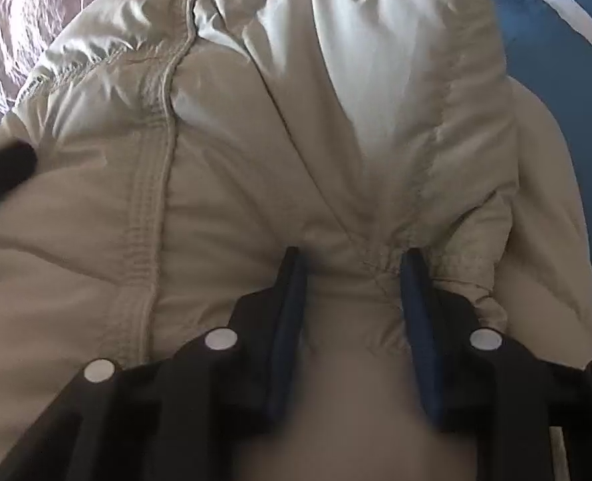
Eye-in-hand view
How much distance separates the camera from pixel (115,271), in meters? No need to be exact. about 0.11 meters
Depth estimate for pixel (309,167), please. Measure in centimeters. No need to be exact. about 11 centimeters
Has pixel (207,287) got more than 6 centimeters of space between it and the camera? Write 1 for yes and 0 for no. 1
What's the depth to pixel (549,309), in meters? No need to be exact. about 0.10 meters
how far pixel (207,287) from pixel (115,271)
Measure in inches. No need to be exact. about 1 inch
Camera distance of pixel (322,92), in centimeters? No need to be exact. about 11 centimeters
